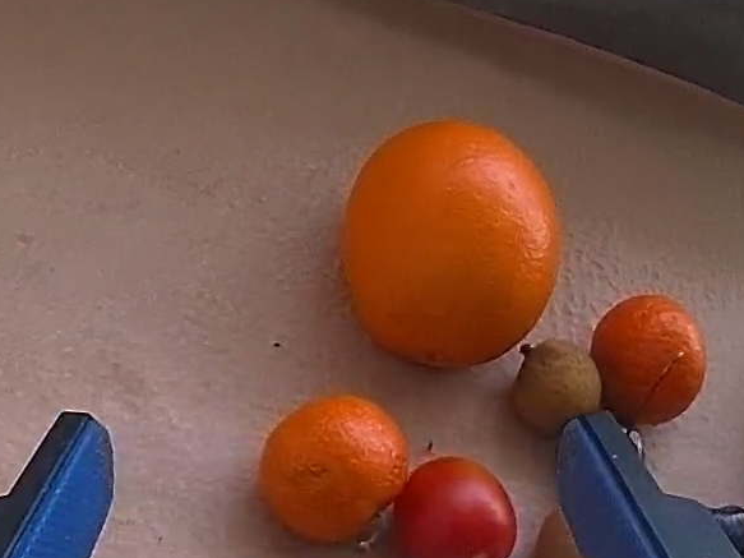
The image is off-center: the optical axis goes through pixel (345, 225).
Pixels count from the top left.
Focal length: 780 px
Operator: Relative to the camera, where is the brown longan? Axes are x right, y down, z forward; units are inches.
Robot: (2.5, 2.0, 8.5)
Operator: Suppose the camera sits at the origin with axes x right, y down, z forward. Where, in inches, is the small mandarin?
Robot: (0.0, 2.2, 6.7)
